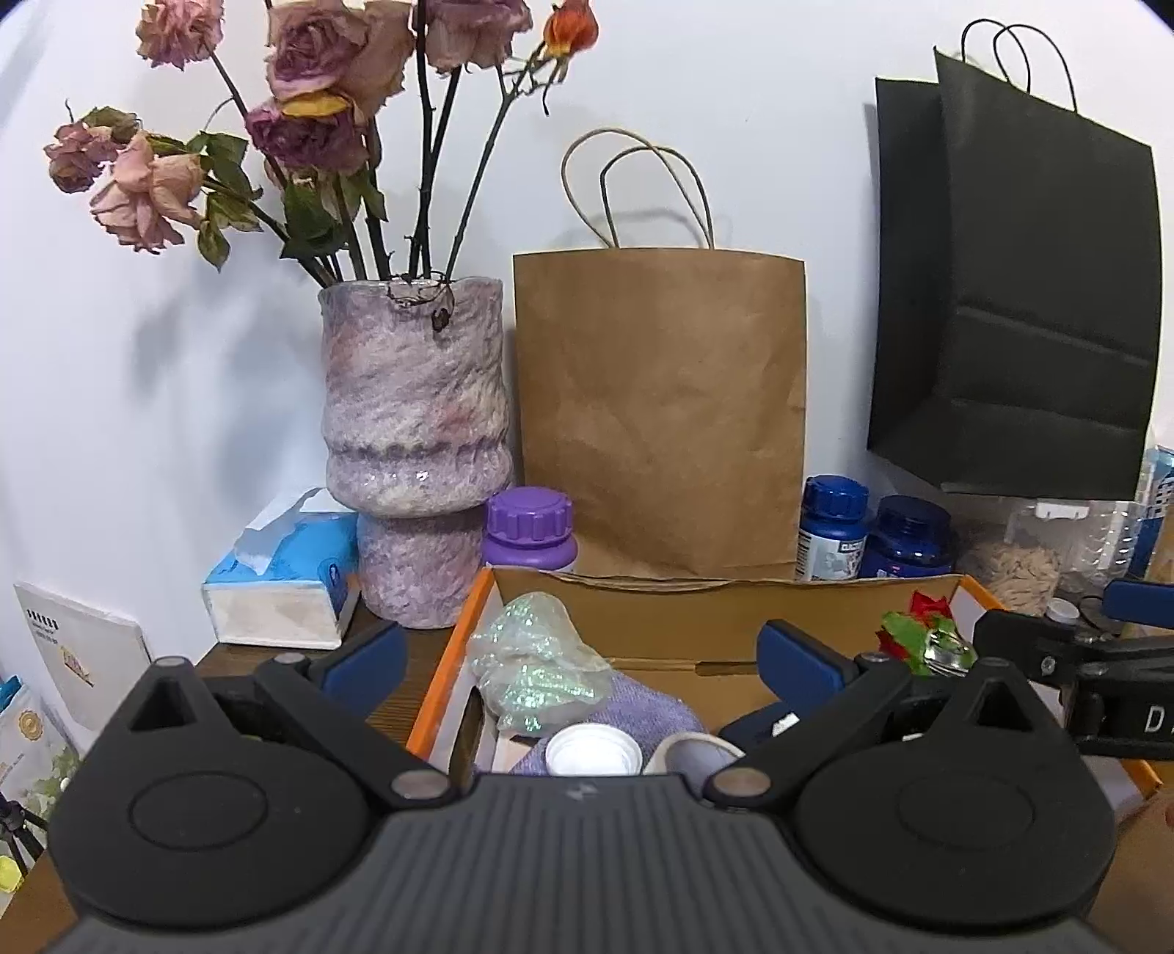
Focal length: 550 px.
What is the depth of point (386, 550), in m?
0.36
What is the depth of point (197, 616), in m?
0.53
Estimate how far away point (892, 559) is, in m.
0.39
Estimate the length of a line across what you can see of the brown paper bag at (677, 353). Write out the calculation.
True span ≈ 20.0 cm
Edge pixels: (517, 353), (805, 353)
Apparent span = 805 - 517 = 288 px
